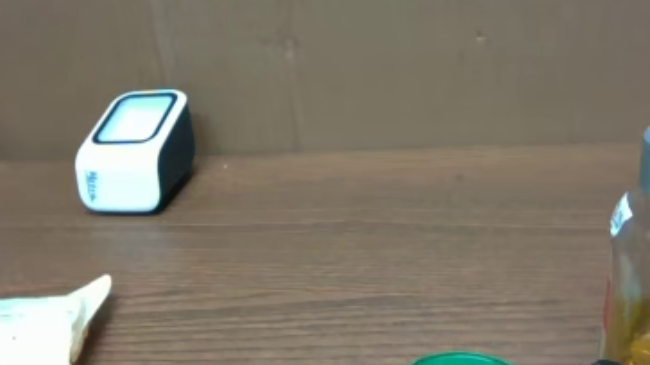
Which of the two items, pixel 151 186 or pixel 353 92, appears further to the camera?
pixel 353 92

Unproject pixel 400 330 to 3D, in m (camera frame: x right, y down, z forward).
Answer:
(0.048, 0.094, 0.374)

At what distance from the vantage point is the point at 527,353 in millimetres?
344

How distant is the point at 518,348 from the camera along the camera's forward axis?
349 millimetres

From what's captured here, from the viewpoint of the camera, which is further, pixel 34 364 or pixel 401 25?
pixel 401 25

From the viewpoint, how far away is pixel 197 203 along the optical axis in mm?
568

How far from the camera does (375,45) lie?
1.929ft

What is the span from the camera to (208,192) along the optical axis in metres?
0.586

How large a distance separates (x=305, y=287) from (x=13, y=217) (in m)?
0.348

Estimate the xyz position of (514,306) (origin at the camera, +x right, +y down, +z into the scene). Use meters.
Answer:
(0.123, 0.081, 0.382)

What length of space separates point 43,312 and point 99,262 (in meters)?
0.119

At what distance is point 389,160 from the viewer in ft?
2.001

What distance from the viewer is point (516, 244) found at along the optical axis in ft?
1.462

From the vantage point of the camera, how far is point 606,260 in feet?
1.363

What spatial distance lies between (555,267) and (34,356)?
1.129 feet

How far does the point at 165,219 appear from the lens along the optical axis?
0.544 m

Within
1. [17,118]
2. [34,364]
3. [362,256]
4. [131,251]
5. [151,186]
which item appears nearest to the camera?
[34,364]

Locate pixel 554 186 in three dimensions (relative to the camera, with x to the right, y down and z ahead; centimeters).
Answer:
(20.2, 0.4, 52.0)

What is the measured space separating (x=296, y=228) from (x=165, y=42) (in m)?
0.276

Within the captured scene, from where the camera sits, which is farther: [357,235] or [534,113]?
[534,113]

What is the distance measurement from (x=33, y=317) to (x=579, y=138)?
1.685 feet

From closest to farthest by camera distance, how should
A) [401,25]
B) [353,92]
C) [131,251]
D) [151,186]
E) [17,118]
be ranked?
1. [131,251]
2. [151,186]
3. [401,25]
4. [353,92]
5. [17,118]

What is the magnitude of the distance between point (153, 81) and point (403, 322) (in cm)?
42.3
